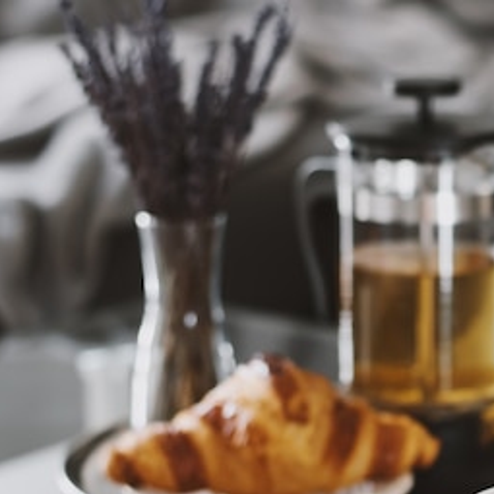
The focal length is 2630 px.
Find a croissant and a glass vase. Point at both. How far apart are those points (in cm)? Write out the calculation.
Croissant: pixel (274, 440), depth ≈ 135.7 cm
Glass vase: pixel (179, 316), depth ≈ 149.7 cm
Gap in the image plane ≈ 9.2 cm
Depth gap = 149.7 - 135.7 = 14.0 cm
Distance = sqrt(gap in the image plane^2 + depth gap^2) = sqrt(9.2^2 + 14.0^2) = 16.8 cm
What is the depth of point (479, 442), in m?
1.489
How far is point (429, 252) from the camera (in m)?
1.483
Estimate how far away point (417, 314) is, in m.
1.469
